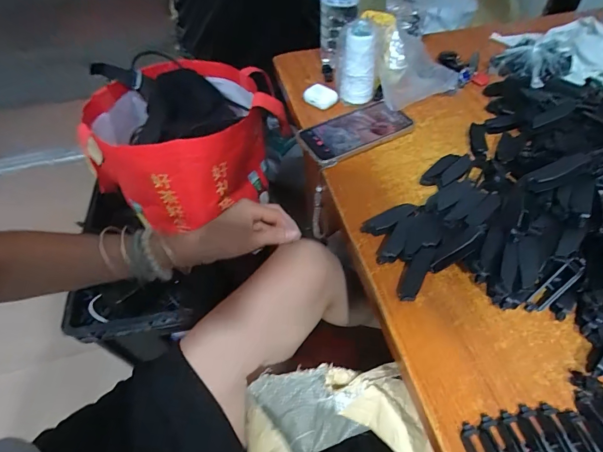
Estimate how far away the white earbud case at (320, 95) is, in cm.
56.4
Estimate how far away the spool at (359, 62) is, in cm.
53.2
